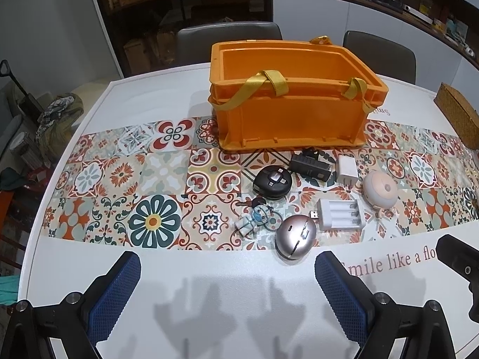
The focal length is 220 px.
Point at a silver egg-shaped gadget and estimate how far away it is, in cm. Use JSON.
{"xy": [295, 236], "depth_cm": 26.6}
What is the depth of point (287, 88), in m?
0.264
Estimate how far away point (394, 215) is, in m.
0.292
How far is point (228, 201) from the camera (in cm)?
33.6
